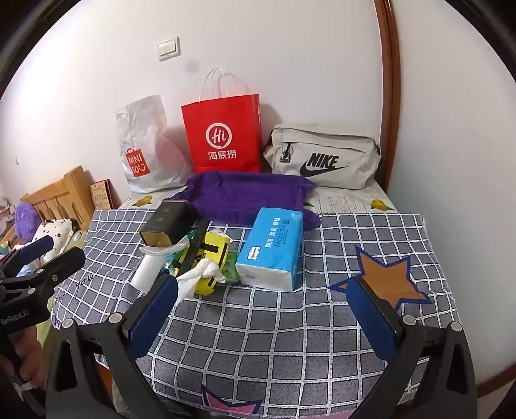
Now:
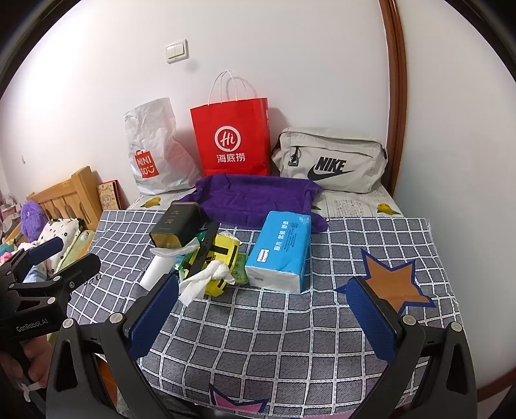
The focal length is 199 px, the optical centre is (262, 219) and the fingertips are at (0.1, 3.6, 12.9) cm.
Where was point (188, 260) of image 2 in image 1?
[178, 258]
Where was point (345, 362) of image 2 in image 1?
[340, 362]
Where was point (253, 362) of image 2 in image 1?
[245, 362]
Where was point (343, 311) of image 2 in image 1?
[337, 309]
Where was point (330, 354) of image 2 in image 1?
[324, 353]
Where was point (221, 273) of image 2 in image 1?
[211, 271]
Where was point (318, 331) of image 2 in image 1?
[312, 330]
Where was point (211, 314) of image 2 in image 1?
[202, 314]
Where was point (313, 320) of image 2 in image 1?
[306, 318]
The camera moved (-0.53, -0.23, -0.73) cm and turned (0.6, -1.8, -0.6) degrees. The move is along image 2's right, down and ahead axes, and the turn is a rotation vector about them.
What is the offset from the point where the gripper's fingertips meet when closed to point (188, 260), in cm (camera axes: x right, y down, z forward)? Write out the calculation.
Match in image 1: (178, 258)
Lens distortion: small
Without the rotation = (178, 258) rotated by (-0.6, 1.8, 0.6) degrees = (185, 259)
Shift in x = 185 - 188 = -3 px, too small to triangulate
Depth by eye ≈ 31.7 cm
Right of the camera ≈ -12.6 cm
Down from the camera ≈ 7.0 cm
From the fingertips = (right, down, depth) - fingertips = (-12.6, 7.0, 31.7) - (0.1, 3.6, 12.9) = (-12.7, 3.4, 18.8) cm
Between the fingers? no
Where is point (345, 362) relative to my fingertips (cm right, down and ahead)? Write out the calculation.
Match in image 1: (340, 362)
Lens distortion: too large to triangulate
Depth by eye ≈ 20.4 cm
Right of the camera ≈ 11.6 cm
Down from the camera ≈ 19.9 cm
From the fingertips = (right, down, depth) - fingertips = (11.6, 19.9, 20.4) - (0.1, 3.6, 12.9) = (11.5, 16.3, 7.5) cm
Between the fingers? no
